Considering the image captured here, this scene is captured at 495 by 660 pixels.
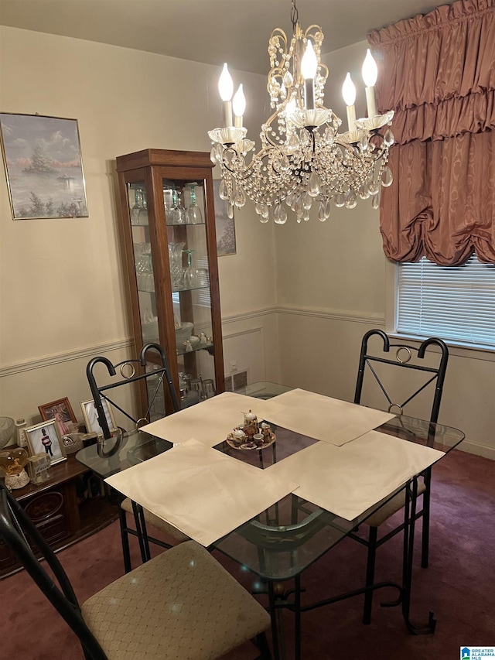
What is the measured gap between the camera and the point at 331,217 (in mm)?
3436

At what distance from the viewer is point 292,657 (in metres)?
1.69

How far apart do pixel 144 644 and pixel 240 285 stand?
2726 millimetres

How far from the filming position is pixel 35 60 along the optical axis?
2.47 metres

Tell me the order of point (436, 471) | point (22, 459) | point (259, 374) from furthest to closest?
point (259, 374), point (436, 471), point (22, 459)

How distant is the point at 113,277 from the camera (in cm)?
293

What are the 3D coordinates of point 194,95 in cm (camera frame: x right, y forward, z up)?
(-36, 320, 160)

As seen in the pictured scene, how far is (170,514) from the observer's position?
1.33 m

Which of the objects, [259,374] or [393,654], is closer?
[393,654]

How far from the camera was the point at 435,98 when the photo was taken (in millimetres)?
2578

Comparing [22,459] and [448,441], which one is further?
[22,459]

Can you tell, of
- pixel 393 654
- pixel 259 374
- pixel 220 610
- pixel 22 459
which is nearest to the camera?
pixel 220 610

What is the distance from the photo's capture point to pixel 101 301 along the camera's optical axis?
9.52 ft

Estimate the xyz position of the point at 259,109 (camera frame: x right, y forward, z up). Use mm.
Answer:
(92, 3605, 1694)

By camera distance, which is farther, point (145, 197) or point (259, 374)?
point (259, 374)

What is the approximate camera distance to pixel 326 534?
50.1 inches

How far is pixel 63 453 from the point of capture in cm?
253

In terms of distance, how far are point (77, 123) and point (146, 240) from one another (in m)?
0.75

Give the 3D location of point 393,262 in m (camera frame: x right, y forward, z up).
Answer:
(0.97, 3.14, 0.45)

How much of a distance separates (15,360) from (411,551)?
85.3 inches

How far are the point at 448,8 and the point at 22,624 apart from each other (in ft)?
11.6

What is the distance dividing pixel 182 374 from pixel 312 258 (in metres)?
1.44

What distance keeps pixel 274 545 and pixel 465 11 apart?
107 inches
